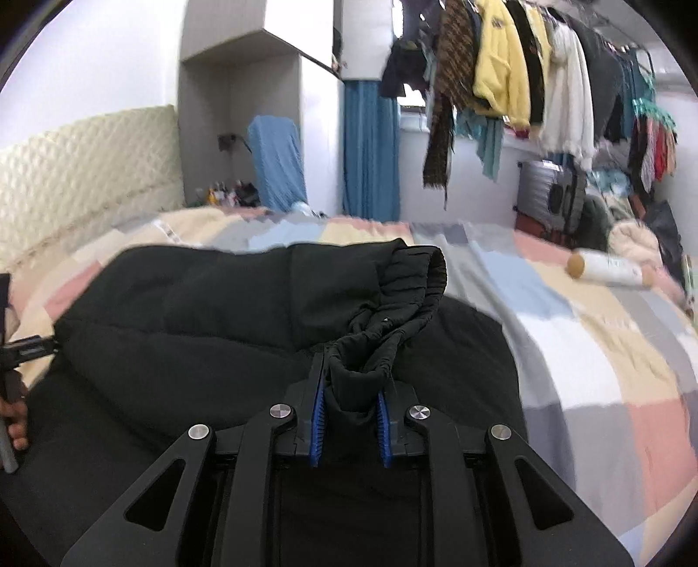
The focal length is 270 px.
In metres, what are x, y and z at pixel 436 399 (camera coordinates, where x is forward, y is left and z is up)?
(0.152, -0.056, -0.069)

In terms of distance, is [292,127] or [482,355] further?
[292,127]

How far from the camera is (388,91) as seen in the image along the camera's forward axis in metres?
1.265

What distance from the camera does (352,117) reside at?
5.398 ft

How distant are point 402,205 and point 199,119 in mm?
1580

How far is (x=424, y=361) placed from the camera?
0.597ft

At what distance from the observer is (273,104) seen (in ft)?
3.469

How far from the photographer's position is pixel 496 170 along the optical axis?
4.132 feet

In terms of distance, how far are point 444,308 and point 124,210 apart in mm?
1031

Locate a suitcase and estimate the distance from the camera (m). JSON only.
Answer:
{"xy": [550, 196], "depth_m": 1.225}

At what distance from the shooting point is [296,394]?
0.084 m

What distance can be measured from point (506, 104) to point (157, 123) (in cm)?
139.9

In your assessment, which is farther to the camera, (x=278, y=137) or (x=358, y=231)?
(x=278, y=137)

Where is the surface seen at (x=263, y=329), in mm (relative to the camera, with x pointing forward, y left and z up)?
(165, 54, -25)

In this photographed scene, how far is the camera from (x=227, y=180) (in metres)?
1.279

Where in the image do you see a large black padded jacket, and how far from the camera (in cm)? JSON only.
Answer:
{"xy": [210, 314], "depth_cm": 16.5}

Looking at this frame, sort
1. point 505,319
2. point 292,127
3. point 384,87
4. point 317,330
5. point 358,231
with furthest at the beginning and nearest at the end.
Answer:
1. point 384,87
2. point 292,127
3. point 358,231
4. point 505,319
5. point 317,330

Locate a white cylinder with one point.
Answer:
[607, 266]

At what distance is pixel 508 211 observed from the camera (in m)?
1.819

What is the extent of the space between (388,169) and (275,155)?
3.693 ft
